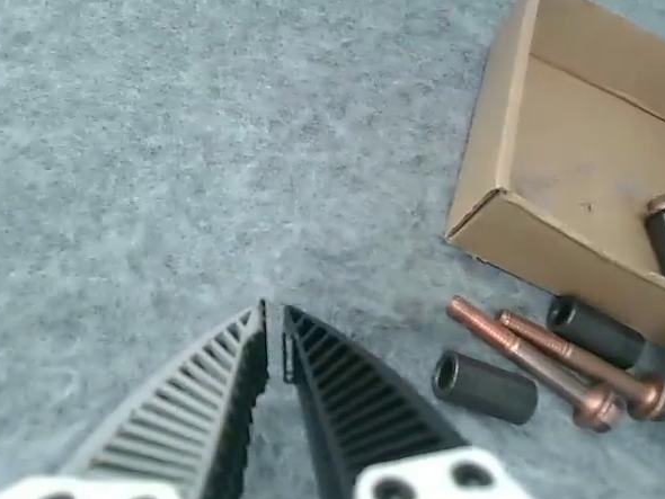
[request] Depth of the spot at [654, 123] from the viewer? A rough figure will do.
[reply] about 31cm
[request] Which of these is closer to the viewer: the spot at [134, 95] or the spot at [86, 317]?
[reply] the spot at [86, 317]
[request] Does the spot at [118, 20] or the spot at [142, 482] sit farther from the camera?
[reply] the spot at [118, 20]
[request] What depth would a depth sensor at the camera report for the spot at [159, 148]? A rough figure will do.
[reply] about 21cm
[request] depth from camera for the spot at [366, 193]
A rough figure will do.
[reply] about 22cm
